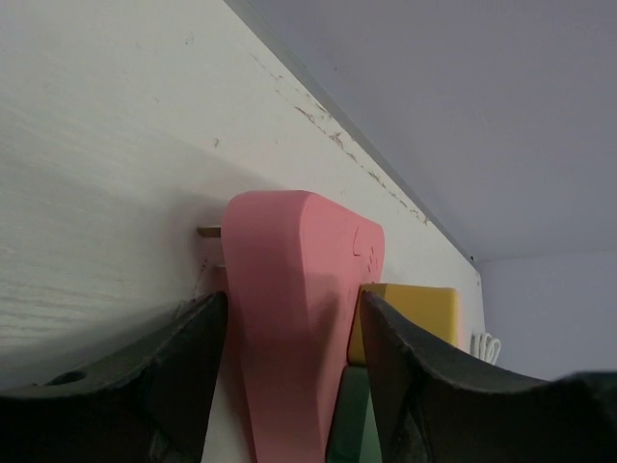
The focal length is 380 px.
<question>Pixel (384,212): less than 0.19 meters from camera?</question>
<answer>no</answer>
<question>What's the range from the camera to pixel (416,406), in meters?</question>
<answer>approx. 0.077 meters</answer>
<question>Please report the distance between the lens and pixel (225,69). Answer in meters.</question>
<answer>approx. 0.169 meters</answer>
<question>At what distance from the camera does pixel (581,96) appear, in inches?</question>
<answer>approx. 11.5 inches</answer>
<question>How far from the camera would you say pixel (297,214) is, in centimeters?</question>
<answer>approx. 11.8 centimeters</answer>
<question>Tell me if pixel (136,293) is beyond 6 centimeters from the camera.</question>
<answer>yes</answer>
